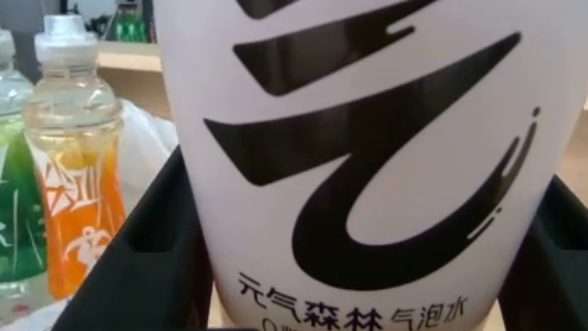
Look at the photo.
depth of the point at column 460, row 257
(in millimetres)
71 mm
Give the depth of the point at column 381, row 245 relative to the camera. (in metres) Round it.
0.07 m
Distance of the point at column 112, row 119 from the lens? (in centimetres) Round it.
35 cm
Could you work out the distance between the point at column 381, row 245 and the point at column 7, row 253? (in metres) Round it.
0.42 m
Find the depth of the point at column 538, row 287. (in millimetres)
79 mm
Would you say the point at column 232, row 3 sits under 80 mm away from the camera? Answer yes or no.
yes
